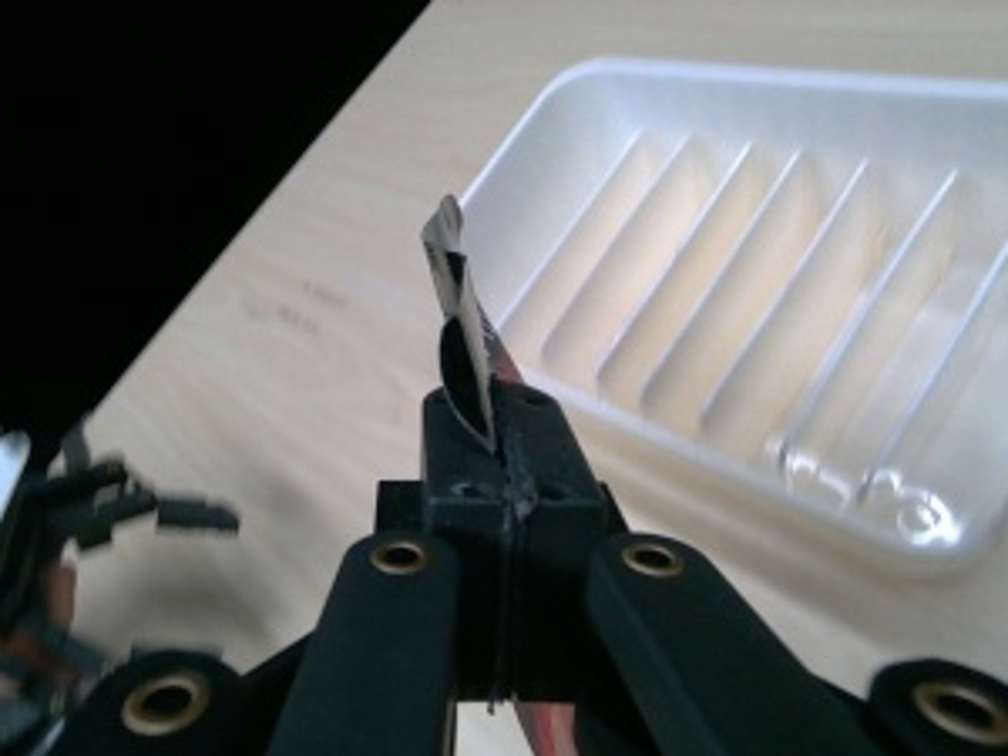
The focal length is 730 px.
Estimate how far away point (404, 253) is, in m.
0.481
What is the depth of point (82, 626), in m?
0.459
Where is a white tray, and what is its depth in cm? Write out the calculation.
Pixel: (831, 287)
Opposite edges: (777, 496), (804, 71)
Span in pixels = √((804 − 777)² + (496 − 71)²) = 426 px
Actual span ≈ 16.4 cm
Distance from the camera = focal length × actual span / span in pixels = 730 × 16.4 / 426 = 28.1 cm
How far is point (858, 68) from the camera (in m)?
0.373
